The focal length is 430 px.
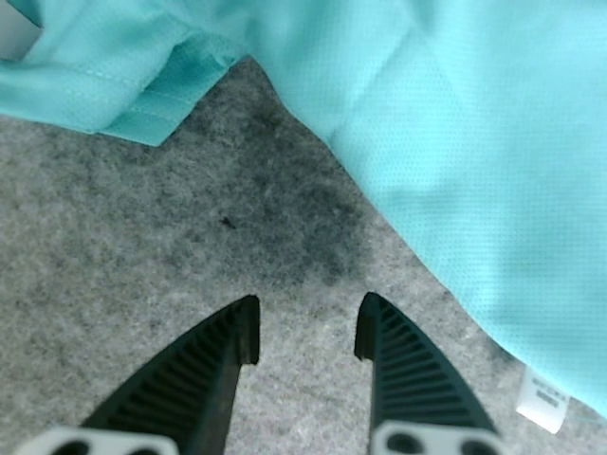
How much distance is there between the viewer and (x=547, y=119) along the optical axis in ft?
0.452

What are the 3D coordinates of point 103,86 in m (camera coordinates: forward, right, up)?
(0.123, -0.055, 0.039)

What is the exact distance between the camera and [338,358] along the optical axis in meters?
0.141

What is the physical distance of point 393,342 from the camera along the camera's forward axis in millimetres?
103

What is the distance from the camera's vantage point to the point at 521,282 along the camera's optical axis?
0.135m

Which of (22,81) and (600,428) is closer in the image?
(22,81)

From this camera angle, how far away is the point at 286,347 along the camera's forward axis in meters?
0.140

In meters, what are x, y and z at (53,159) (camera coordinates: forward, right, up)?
(0.134, -0.075, 0.020)

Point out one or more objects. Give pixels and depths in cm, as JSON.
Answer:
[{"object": "white label", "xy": [542, 399], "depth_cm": 14.5}]

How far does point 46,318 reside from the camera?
135 millimetres

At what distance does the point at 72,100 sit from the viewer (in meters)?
0.121

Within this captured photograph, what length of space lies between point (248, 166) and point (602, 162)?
113 millimetres

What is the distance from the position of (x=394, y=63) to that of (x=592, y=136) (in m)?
0.069

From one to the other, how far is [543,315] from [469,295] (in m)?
0.023

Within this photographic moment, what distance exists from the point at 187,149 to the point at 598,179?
13.1 centimetres

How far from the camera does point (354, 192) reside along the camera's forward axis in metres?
0.141
